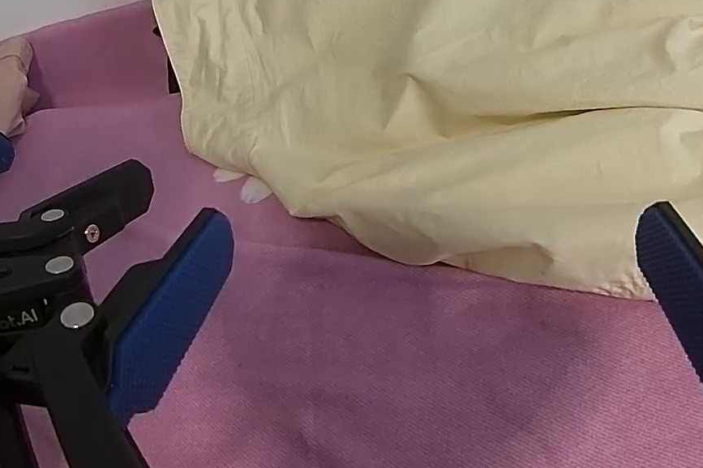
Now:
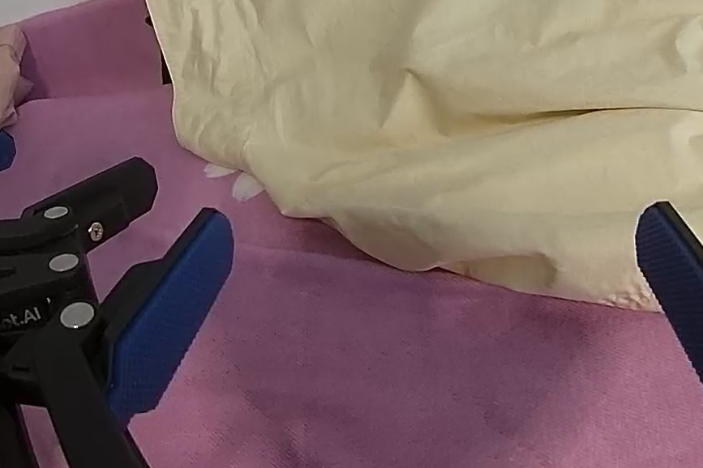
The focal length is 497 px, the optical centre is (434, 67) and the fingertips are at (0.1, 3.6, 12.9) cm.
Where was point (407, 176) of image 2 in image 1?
[408, 174]
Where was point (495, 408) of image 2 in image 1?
[495, 394]
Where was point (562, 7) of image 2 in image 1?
[556, 11]
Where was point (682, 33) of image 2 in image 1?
[672, 34]
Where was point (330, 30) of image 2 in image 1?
[332, 36]
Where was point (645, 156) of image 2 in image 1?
[637, 152]
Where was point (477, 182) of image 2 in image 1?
[476, 178]
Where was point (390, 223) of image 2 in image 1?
[394, 220]
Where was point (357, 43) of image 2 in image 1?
[358, 48]
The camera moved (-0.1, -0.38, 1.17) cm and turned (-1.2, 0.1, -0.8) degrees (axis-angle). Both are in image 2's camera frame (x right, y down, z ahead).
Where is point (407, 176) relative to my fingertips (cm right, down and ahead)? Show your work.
Match in image 1: (408, 174)
Lens distortion: small
Without the rotation = (408, 174) rotated by (1.2, -0.1, 0.8) degrees = (406, 163)
Shift in y = 163 - 176 = -13 px
Pixels from centre = 163 - 67 = 96 px
Depth = (focal length * move down - pixels from centre * move ahead) / shift = (497 * (-0.38) - 96 * 1.17) / (-13) = (-188.86 - 112.32) / (-13) = -301.18 / (-13) = 23.2 cm
Right of the camera = (x - centre x) * depth / focal length = (407 - 434) * 23.2 / 497 = -1.3 cm
Down from the camera = (y - centre y) * depth / focal length = (176 - 67) * 23.2 / 497 = 5.1 cm
From the fingertips = (right, down, depth) - fingertips = (-1.3, 5.1, 23.2) - (0.1, 3.6, 12.9) = (-1.4, 1.5, 10.3) cm
Would the fingertips close on that exact spot? no
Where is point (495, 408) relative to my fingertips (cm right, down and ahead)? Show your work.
Match in image 1: (495, 394)
Lens distortion: too large to triangulate
Depth: about 16.3 cm
Right of the camera: about 2.4 cm
Down from the camera: about 13.6 cm
From the fingertips = (right, down, depth) - fingertips = (2.4, 13.6, 16.3) - (0.1, 3.6, 12.9) = (2.3, 10.0, 3.4) cm
Would the fingertips close on that exact spot? no
